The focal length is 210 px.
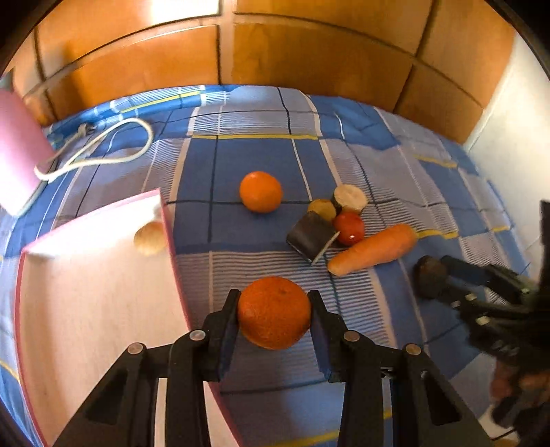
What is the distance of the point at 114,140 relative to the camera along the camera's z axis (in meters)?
0.22

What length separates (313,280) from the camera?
0.16 meters

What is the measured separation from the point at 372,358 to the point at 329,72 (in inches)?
16.97

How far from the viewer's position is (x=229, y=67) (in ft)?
0.88

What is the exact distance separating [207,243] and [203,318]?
0.194 feet

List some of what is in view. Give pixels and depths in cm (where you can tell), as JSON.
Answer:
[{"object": "white wall", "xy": [508, 137]}, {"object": "dark block", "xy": [311, 237], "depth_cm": 14.9}, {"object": "carrot", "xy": [372, 249], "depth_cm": 15.7}, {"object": "yellowish fruit", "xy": [321, 208], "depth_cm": 17.3}, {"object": "small beige fruit", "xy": [149, 237], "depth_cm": 13.5}, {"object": "white cable", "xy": [103, 161]}]

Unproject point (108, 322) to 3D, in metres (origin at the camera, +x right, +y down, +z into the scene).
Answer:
(-0.125, 0.063, 0.115)

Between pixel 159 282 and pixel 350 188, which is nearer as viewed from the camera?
pixel 159 282

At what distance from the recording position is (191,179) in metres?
0.20

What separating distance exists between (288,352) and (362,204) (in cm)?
13.8

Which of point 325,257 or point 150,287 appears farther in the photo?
point 325,257

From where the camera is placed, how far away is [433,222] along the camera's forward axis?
0.21m

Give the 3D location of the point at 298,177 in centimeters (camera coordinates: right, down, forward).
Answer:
(2.6, -6.5, 21.7)

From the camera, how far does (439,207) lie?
0.22m

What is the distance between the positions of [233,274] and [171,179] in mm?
119

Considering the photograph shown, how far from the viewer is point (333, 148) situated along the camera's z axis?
9.78 inches

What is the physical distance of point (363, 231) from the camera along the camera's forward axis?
0.17 meters

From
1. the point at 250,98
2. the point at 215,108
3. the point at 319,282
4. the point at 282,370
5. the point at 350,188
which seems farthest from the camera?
the point at 250,98
